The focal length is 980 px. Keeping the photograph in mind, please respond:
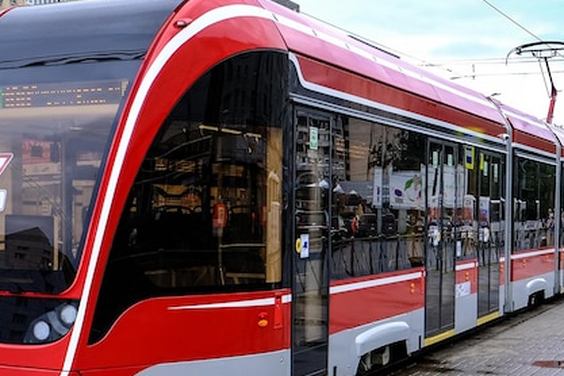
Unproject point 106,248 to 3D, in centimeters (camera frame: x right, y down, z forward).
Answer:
(-118, 40, 652)

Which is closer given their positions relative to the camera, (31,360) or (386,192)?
(31,360)

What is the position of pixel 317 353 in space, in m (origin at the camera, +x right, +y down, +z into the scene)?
(0.30, 1.40, 8.23)

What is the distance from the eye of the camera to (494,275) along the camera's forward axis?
1433 centimetres

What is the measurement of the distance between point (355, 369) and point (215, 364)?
7.29 feet

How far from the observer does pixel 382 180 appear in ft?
32.1

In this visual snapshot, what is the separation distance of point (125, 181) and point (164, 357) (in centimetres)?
127

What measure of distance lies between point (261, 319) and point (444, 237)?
486 centimetres

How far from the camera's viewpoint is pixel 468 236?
509 inches

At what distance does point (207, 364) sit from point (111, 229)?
129 cm

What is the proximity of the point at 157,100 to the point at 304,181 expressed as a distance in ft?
5.78

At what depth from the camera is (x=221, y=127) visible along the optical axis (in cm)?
719

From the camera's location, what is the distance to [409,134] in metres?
10.6

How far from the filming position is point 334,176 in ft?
28.2

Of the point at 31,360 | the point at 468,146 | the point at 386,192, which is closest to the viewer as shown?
the point at 31,360

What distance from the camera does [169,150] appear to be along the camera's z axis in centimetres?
685

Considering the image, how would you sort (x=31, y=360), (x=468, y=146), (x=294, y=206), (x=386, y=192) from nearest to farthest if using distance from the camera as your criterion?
(x=31, y=360)
(x=294, y=206)
(x=386, y=192)
(x=468, y=146)

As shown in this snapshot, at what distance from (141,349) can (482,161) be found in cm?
800

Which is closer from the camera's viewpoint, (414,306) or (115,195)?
(115,195)

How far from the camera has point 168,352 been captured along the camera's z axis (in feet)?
22.4

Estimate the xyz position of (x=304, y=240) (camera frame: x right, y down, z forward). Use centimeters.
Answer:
(19, 43, 804)

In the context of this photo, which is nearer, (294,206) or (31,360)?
(31,360)

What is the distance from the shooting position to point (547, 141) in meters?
18.0
